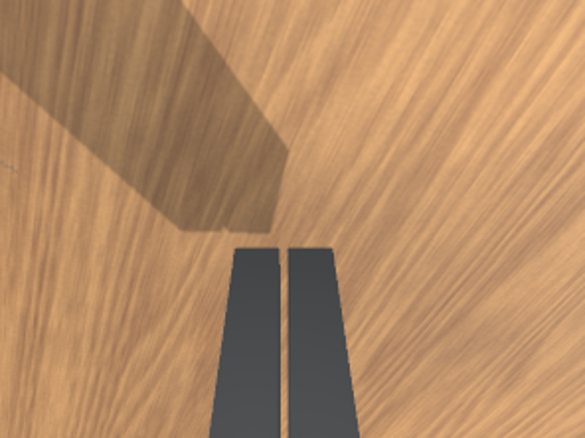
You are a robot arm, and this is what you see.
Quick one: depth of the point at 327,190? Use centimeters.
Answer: 12.2 centimetres.
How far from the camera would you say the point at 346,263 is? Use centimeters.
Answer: 13.6 centimetres.
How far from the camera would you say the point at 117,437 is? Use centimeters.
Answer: 19.0 centimetres.
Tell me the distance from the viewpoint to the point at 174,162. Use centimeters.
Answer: 11.7 centimetres.
